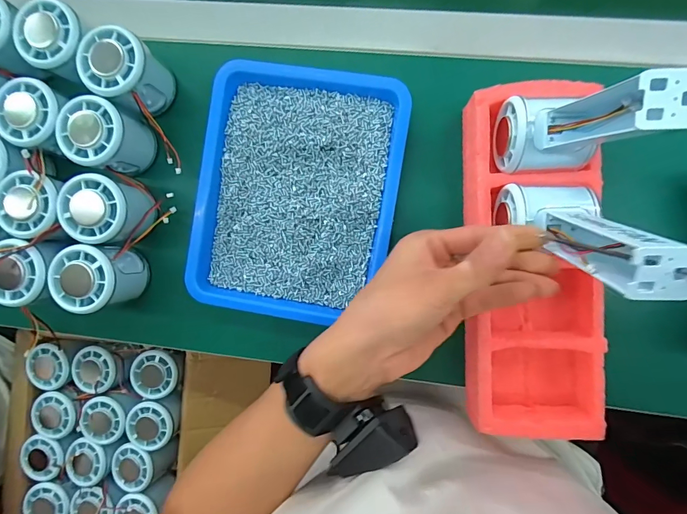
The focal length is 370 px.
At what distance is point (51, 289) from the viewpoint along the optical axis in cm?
29.8

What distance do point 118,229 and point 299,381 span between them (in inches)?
7.95

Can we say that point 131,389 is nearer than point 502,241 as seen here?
No

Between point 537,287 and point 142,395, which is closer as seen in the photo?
point 537,287

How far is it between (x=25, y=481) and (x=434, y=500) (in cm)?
52.0

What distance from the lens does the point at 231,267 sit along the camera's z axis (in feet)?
1.12

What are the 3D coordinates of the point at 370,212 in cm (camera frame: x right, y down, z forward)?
(2.3, -3.9, 31.9)

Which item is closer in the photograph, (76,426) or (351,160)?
(351,160)

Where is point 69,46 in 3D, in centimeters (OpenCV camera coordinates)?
(-22.6, -17.3, 29.5)

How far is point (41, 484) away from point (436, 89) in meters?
0.64

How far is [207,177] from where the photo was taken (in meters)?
0.33

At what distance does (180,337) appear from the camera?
38.1 cm

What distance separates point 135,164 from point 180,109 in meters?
0.07

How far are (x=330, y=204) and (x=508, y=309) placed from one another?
0.18 metres

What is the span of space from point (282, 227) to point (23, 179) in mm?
220

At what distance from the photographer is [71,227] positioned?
0.973 feet

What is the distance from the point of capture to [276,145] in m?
0.33

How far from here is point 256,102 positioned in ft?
1.08

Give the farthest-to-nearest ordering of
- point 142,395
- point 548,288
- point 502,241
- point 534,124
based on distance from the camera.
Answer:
point 142,395, point 534,124, point 548,288, point 502,241

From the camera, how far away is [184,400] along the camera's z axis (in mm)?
444

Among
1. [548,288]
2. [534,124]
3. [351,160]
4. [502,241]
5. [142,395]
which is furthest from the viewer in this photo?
[142,395]

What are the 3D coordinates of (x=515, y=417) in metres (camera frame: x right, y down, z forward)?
(0.135, 0.126, 0.293)

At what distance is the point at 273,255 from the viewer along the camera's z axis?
1.099 feet
